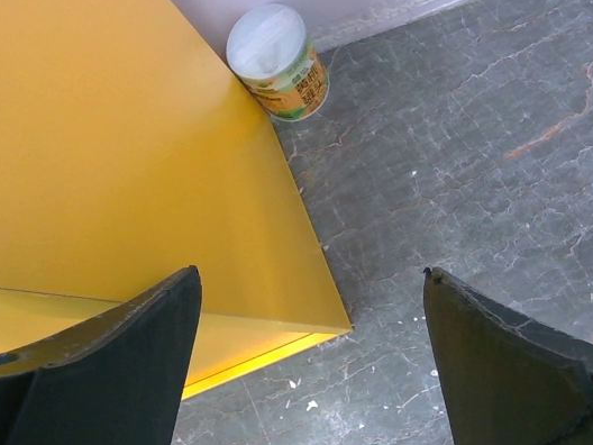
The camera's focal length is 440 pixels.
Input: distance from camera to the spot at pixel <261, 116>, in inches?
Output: 17.1 in
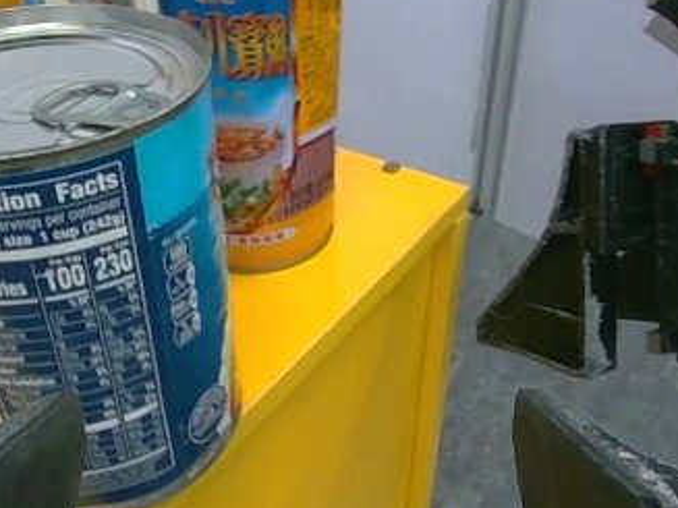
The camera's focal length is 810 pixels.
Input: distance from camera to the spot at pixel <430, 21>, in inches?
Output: 32.4 in
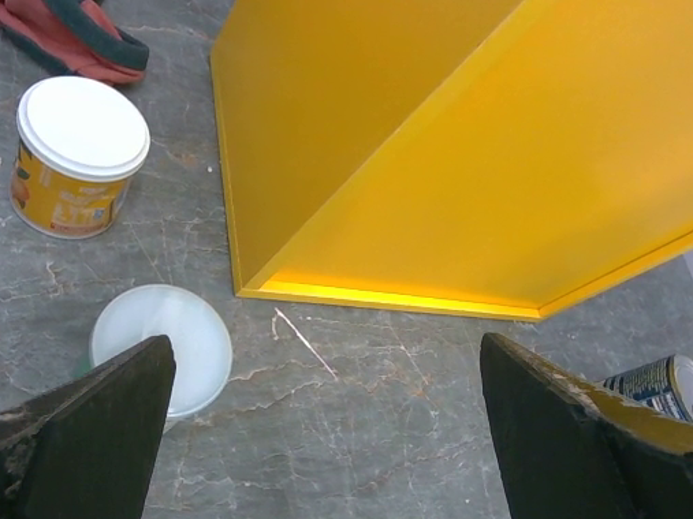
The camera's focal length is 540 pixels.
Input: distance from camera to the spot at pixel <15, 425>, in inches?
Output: 3.3 in
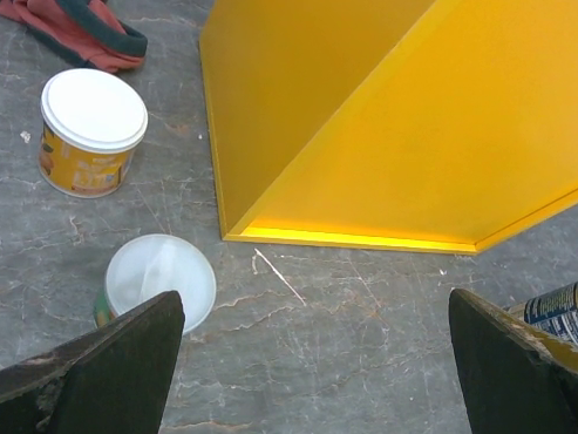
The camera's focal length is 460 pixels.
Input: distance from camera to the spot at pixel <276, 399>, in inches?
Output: 14.2 in
